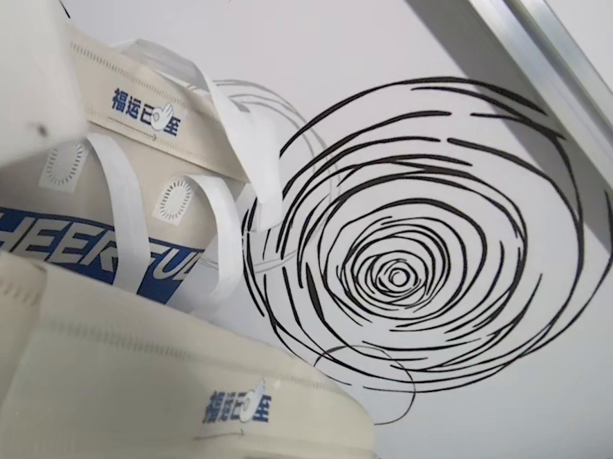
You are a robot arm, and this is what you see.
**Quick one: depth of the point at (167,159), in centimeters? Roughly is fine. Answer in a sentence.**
The point at (167,159) is at a depth of 28 cm.

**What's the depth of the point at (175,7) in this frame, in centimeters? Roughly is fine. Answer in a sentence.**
From where the picture was taken, the point at (175,7) is about 42 cm away.

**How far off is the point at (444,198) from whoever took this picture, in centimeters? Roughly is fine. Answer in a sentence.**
Looking through the camera, the point at (444,198) is about 49 cm away.

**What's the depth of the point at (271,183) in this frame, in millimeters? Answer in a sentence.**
The distance from the camera to the point at (271,183) is 268 mm.

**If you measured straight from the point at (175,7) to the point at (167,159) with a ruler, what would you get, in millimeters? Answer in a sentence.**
The segment joining the point at (175,7) and the point at (167,159) has a length of 200 mm.

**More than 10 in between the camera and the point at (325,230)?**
yes

